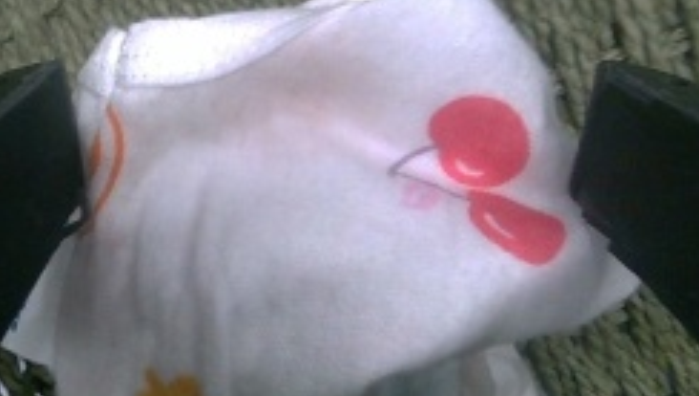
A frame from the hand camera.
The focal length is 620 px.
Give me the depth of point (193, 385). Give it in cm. 8.3
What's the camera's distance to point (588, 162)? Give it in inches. 3.5
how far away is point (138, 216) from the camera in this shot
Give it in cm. 8.7
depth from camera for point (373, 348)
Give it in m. 0.078
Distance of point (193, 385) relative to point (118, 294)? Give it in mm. 17
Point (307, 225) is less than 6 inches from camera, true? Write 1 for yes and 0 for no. 1
